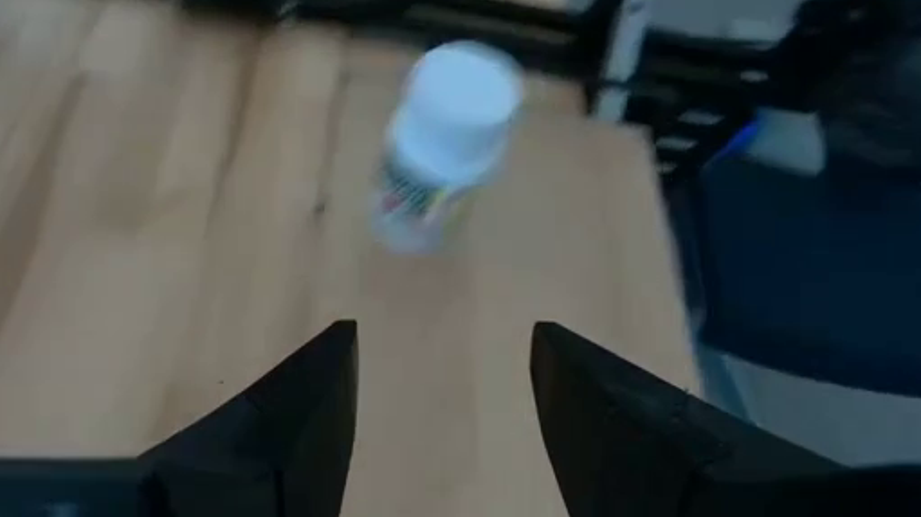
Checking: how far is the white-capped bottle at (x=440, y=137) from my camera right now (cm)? 24.0 cm
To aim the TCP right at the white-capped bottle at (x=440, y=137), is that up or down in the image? up
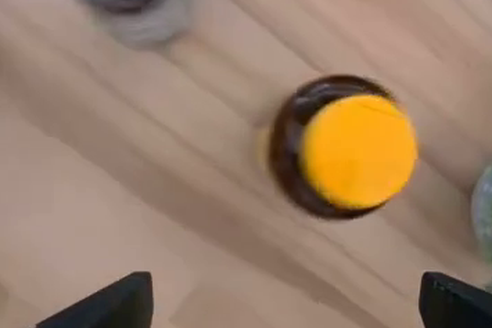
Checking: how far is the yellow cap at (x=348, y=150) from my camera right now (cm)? 18.8 cm
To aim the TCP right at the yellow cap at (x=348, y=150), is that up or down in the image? up
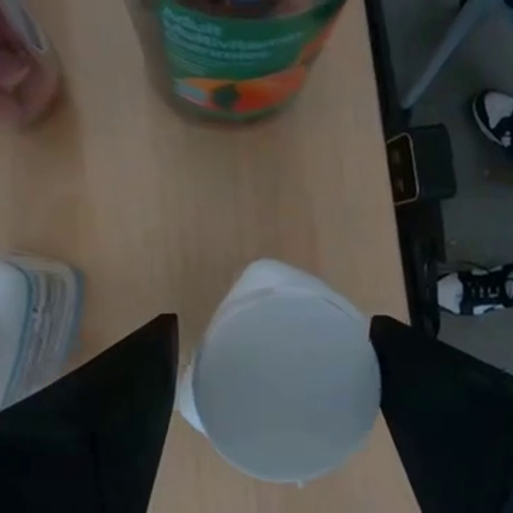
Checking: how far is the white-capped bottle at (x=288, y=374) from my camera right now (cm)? 9.1 cm
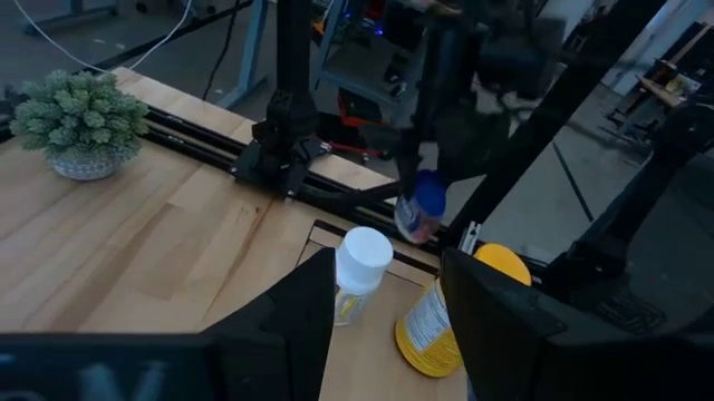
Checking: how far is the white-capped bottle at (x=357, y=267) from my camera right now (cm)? 29.7 cm
